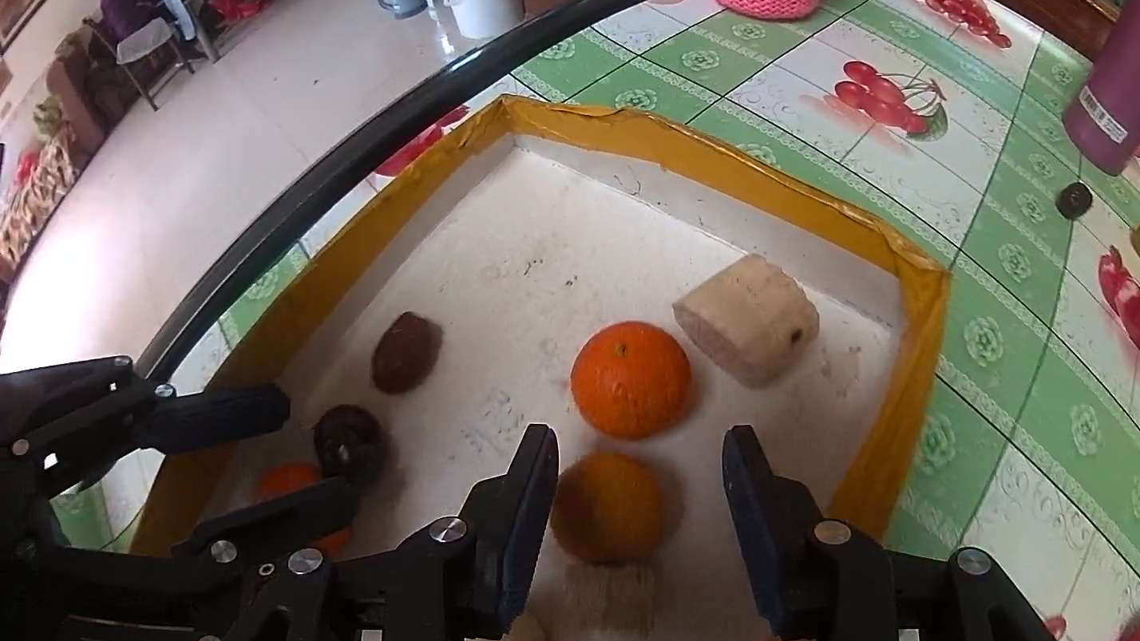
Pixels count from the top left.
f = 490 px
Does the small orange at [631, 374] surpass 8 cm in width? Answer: No.
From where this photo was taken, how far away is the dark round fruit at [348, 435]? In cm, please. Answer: 13.6
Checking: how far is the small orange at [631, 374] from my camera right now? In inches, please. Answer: 5.2
